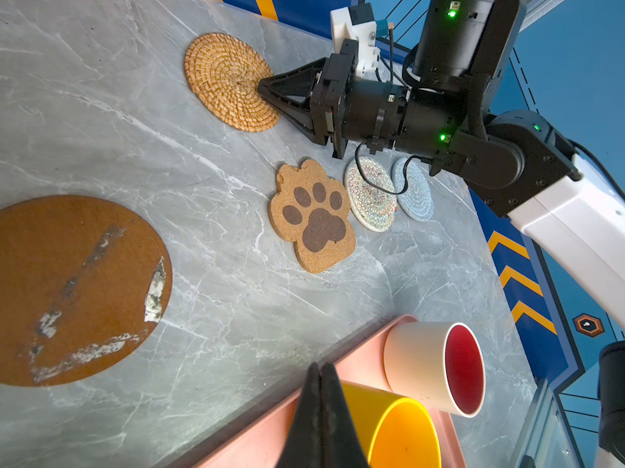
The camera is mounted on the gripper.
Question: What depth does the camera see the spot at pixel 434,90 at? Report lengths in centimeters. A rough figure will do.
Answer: about 23 cm

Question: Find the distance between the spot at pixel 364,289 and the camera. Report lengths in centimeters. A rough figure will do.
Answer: about 33 cm

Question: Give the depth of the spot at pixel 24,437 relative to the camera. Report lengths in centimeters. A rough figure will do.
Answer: about 16 cm

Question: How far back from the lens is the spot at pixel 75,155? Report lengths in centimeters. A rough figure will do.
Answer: about 20 cm

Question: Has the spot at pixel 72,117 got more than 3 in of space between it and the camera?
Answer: yes

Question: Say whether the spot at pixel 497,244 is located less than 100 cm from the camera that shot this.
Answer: yes

